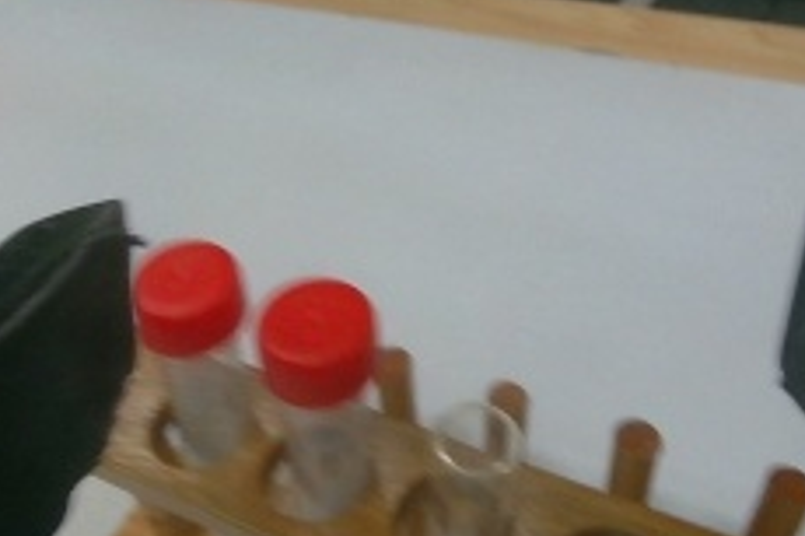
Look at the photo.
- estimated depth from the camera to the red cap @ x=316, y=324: 12.5 centimeters
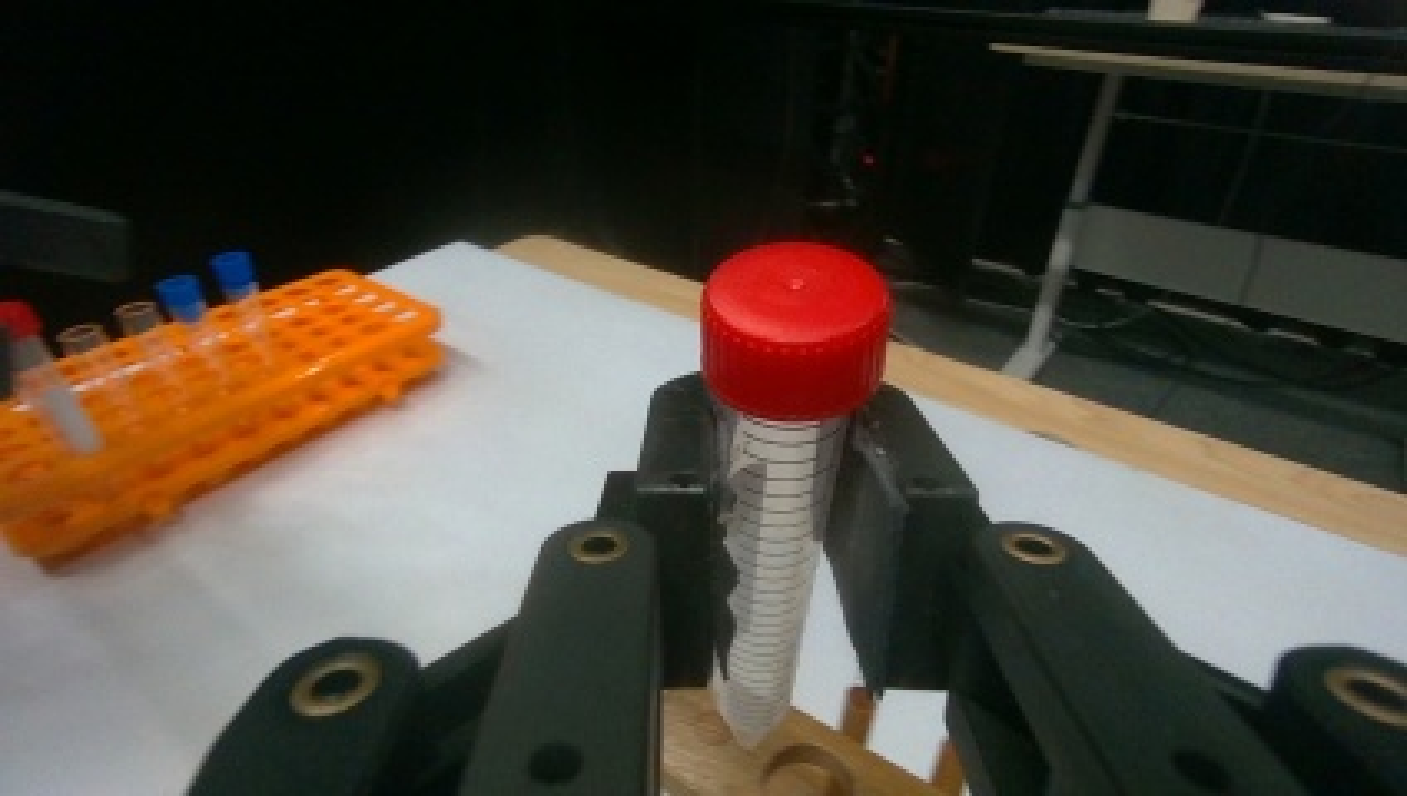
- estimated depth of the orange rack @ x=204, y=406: 37.4 centimeters
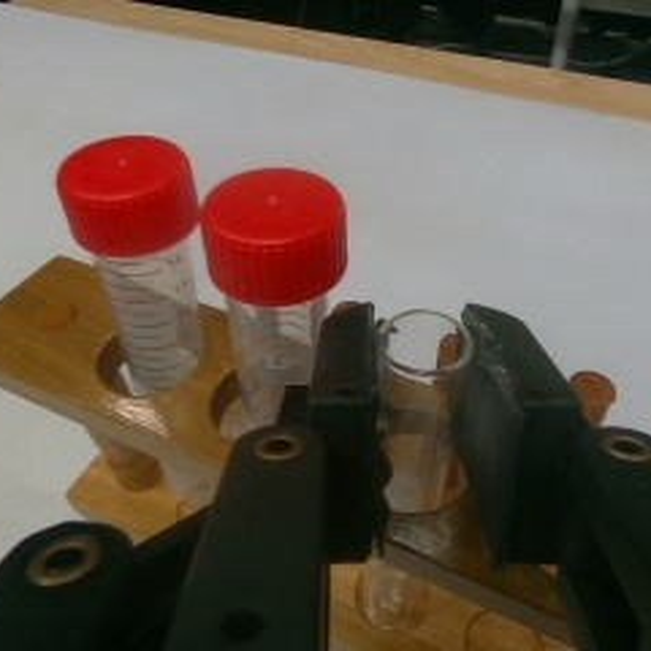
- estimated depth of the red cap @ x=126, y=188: 8.8 centimeters
